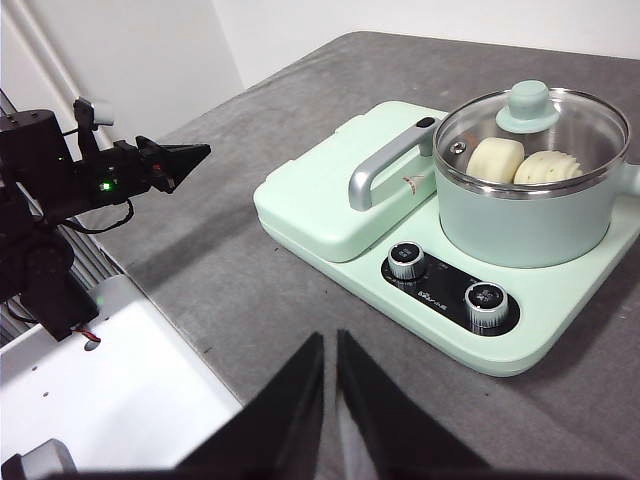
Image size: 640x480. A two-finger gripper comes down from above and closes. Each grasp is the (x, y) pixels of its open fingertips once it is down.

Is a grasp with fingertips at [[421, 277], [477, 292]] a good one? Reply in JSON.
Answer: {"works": false, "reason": "finger_hits_object"}

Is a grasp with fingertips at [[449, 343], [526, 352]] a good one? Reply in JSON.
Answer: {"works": false, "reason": "misses"}

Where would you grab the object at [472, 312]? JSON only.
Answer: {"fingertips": [[452, 306], [523, 310]]}

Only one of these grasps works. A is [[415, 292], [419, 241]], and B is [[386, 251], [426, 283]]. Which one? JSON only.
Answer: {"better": "B", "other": "blocked"}

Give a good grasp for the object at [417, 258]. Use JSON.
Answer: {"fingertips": [[385, 247], [434, 284]]}

